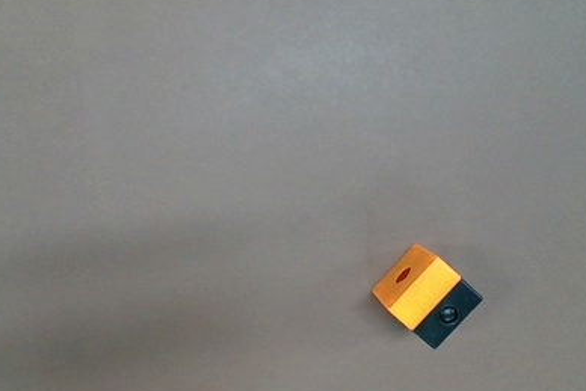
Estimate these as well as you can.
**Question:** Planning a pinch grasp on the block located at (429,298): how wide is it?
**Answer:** The block located at (429,298) measures 9.0 cm across.

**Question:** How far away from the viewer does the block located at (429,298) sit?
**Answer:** From the lens, the block located at (429,298) is about 56.4 cm away.

